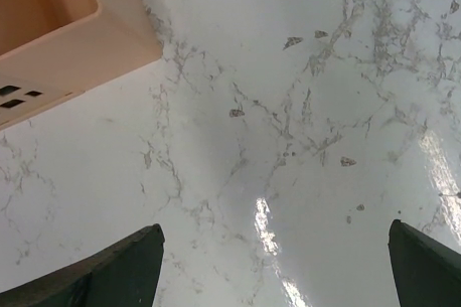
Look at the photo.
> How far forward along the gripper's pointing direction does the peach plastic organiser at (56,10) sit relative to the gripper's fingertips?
19.1 cm
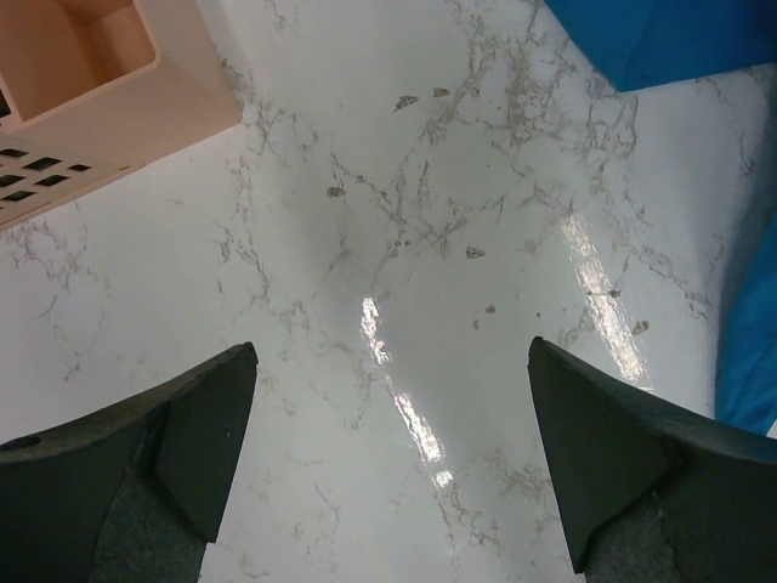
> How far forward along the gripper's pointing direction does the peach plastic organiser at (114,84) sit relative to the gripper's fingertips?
9.7 cm
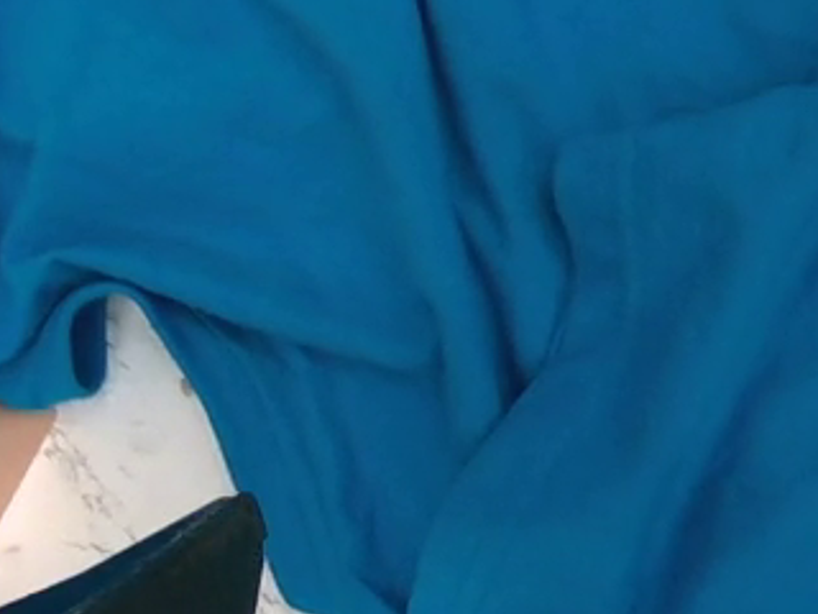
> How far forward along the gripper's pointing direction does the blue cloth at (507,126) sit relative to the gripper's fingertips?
13.6 cm
